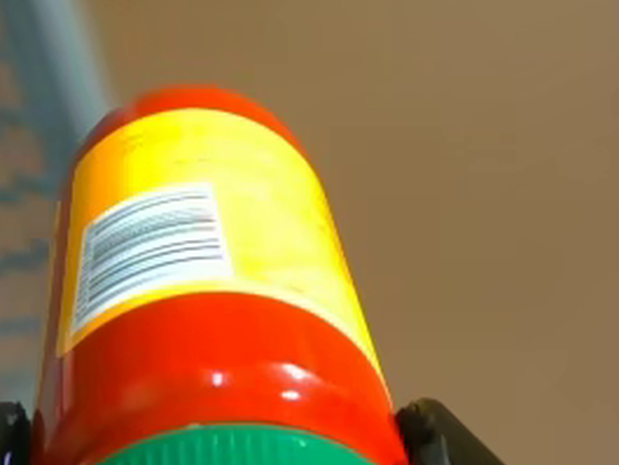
<question>What's the depth to the spot at pixel 211,127? (Unit: inches)</question>
<answer>5.4 in</answer>
<question>Distance of the spot at pixel 124,197 from the lens? (Unit: inches)</question>
<answer>4.4 in</answer>
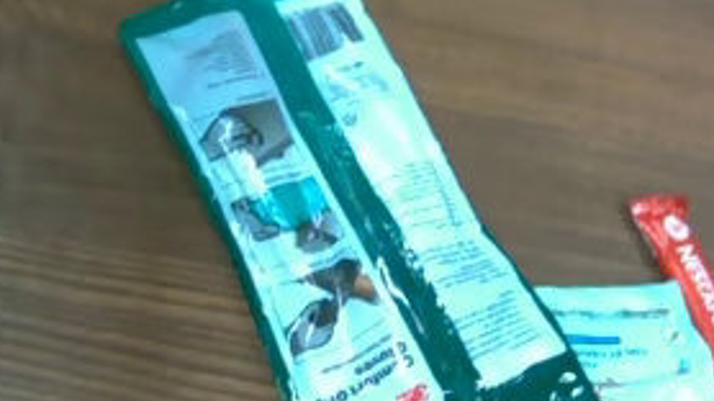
<question>What's the depth to the spot at pixel 124,237? (Unit: inches)</question>
<answer>15.5 in</answer>
<question>Distance of the spot at pixel 499,116 from the lens? (Unit: inches)</question>
<answer>19.4 in</answer>
